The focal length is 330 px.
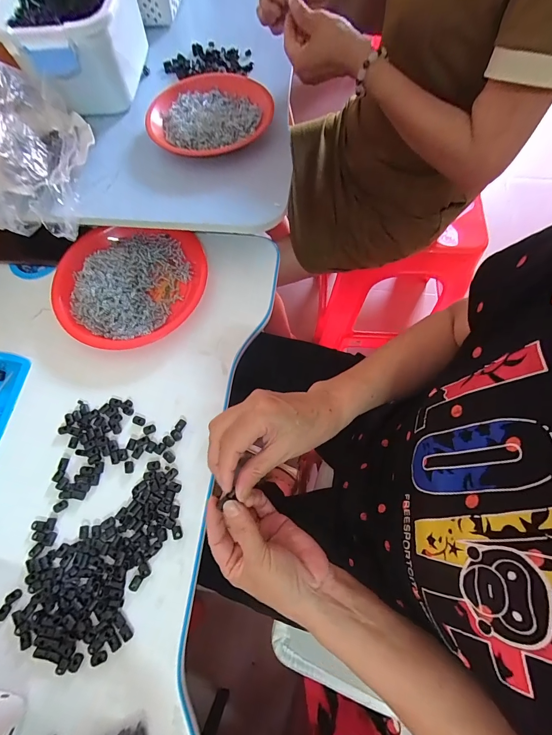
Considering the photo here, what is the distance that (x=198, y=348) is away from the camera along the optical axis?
1.567 ft

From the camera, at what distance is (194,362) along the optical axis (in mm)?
470

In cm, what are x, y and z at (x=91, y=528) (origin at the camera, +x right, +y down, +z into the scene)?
(-22.4, 19.6, 38.9)

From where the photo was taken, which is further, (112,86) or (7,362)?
(112,86)

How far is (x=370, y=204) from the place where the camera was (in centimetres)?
65.3

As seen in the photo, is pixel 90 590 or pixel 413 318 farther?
pixel 413 318

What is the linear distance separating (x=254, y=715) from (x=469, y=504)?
3.369ft

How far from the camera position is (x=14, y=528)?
0.396 m

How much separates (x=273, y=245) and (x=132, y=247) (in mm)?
225

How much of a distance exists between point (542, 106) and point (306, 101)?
86.7cm

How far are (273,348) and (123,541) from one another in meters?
0.368

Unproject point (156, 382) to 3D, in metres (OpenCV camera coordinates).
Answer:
(-0.165, 0.023, 0.453)

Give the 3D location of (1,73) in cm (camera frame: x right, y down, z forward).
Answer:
(-38.3, -40.7, 47.3)

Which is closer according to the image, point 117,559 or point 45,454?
point 117,559

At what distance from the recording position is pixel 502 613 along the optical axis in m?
0.189

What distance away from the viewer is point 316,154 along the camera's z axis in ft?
2.384

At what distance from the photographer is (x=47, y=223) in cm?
47.8

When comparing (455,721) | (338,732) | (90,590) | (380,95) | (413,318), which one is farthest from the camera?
(413,318)

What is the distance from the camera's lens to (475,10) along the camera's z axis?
0.440 meters

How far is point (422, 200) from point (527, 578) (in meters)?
0.628

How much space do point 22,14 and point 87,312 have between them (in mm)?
544

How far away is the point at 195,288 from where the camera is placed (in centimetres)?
51.4

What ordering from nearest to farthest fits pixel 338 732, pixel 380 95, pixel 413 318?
pixel 380 95 → pixel 338 732 → pixel 413 318
